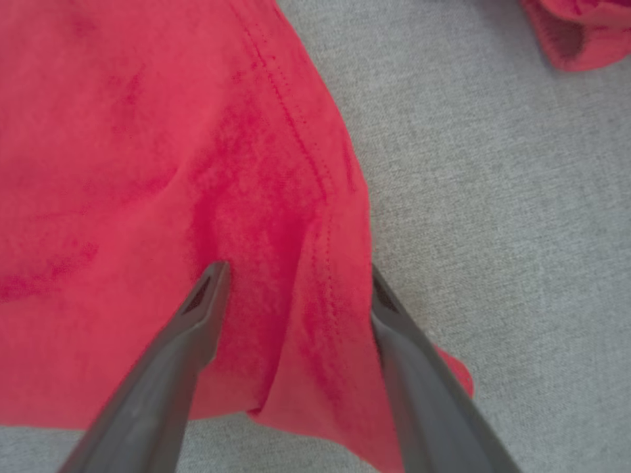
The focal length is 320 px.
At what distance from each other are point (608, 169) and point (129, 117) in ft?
0.619

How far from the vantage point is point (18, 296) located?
11.6 centimetres

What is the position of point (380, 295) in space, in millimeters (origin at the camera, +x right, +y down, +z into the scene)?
(18, 17, 92)

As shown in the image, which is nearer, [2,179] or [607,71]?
[2,179]

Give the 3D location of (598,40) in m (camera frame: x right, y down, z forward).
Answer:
(0.096, -0.067, 0.114)

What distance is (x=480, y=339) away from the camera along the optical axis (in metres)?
0.124

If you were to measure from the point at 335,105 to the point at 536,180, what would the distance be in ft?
0.272

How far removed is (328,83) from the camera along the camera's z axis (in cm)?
13.1

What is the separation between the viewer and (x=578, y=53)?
12.0 cm

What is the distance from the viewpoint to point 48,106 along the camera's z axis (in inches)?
4.60

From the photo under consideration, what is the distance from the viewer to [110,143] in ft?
0.398

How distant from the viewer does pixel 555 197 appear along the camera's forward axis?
0.424ft

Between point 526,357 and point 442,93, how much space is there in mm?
108

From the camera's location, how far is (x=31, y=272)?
0.386 feet

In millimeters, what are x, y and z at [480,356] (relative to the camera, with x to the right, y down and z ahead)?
(64, 46, 124)

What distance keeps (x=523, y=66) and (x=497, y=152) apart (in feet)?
0.122

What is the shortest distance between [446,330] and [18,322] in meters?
0.160

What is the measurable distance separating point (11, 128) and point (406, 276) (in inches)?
6.10

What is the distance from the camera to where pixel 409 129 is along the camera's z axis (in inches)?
5.10

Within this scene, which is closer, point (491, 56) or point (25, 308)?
point (25, 308)
